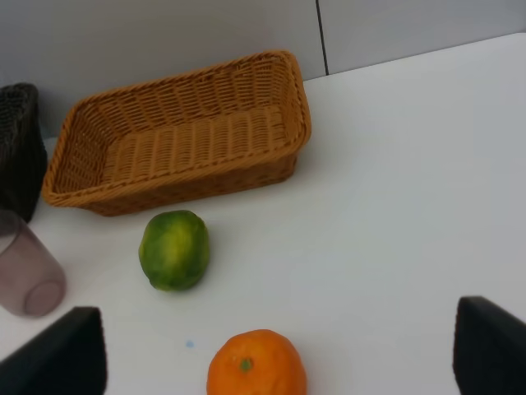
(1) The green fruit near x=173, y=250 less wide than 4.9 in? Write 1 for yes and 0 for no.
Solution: 1
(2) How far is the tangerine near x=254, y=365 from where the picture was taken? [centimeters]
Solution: Approximately 31.0 cm.
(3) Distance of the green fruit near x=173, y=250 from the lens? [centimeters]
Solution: 40.3 cm, roughly.
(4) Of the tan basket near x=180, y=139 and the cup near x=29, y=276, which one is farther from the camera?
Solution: I think the tan basket.
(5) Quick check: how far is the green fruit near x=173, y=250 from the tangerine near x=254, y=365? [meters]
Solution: Straight line: 0.131 m.
